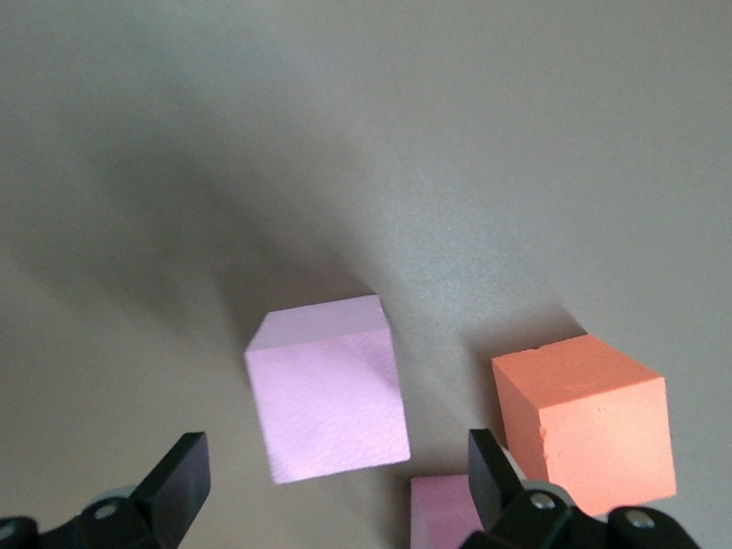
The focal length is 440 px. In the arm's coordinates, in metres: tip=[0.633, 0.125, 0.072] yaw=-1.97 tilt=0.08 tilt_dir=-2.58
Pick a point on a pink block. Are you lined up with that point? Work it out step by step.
Pink block: pixel (321, 365)
Spot straight below the gripper: (339, 418)
Offset right in the picture ≈ -0.006 m
Offset up in the picture ≈ 0.022 m
Picture right, in the arm's axes = (cos(yaw), sin(yaw)) = (cos(-1.97), sin(-1.97)) = (-0.389, -0.921)
Picture up, in the arm's axes = (-sin(yaw), cos(yaw)) = (0.921, -0.389)
Move = offset right × picture right + offset up × picture up = -0.006 × (-0.389, -0.921) + 0.022 × (0.921, -0.389) = (0.023, -0.003) m
Target = tip + move = (0.633, 0.125) + (0.023, -0.003) = (0.656, 0.122) m
Length of the move = √(0.023² + (-0.003)²) = 0.023 m
Lined up (within 0.02 m)? 0.023 ≥ 0.02, so no
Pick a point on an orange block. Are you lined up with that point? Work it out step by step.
Orange block: pixel (583, 408)
Spot straight below the gripper: (339, 418)
Offset right in the picture ≈ 0.107 m
Offset up in the picture ≈ -0.004 m
Picture right, in the arm's axes = (cos(yaw), sin(yaw)) = (cos(-1.97), sin(-1.97)) = (-0.389, -0.921)
Picture up, in the arm's axes = (-sin(yaw), cos(yaw)) = (0.921, -0.389)
Move = offset right × picture right + offset up × picture up = 0.107 × (-0.389, -0.921) + (-0.004) × (0.921, -0.389) = (-0.045, -0.097) m
Target = tip + move = (0.633, 0.125) + (-0.045, -0.097) = (0.588, 0.028) m
Length of the move = √((-0.045)² + (-0.097)²) = 0.107 m
Lined up (within 0.02 m)? 0.107 ≥ 0.02, so no
